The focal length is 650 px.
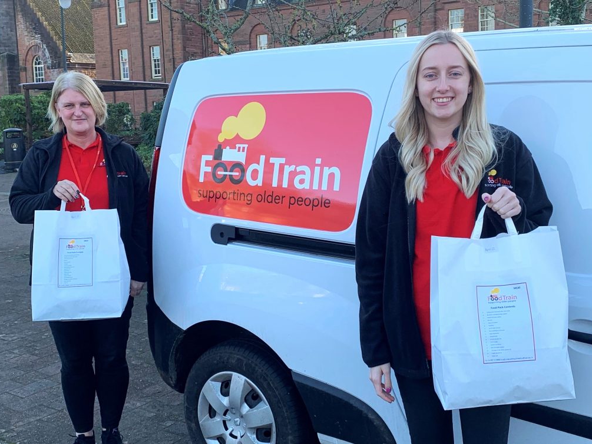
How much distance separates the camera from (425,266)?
205 centimetres

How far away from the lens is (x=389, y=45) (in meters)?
2.55

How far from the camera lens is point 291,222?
8.98 feet

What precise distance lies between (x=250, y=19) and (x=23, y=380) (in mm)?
34144

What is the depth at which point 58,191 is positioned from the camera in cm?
298

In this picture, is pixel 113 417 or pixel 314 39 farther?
pixel 314 39

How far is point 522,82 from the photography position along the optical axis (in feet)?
7.19

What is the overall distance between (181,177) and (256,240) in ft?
1.94

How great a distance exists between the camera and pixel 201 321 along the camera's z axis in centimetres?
307

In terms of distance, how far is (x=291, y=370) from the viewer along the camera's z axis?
2748 millimetres

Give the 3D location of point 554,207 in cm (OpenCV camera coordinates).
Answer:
(84, -5, 212)

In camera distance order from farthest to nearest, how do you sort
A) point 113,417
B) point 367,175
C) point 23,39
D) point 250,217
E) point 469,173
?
point 23,39
point 113,417
point 250,217
point 367,175
point 469,173

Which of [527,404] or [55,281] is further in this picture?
[55,281]

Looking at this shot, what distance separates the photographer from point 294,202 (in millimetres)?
2732

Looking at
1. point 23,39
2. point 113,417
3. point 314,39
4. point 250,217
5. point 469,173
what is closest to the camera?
point 469,173

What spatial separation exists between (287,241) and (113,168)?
106cm

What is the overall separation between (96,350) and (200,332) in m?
0.60

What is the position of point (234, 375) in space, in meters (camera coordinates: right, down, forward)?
(-0.28, 0.70, 2.96)

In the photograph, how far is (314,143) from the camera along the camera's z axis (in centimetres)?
266

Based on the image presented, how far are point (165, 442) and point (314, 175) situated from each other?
2.02 metres

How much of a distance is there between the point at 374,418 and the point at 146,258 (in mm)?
1489

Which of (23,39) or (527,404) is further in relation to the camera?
(23,39)

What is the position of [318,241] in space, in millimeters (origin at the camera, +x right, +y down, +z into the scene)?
(92, 78, 2654)
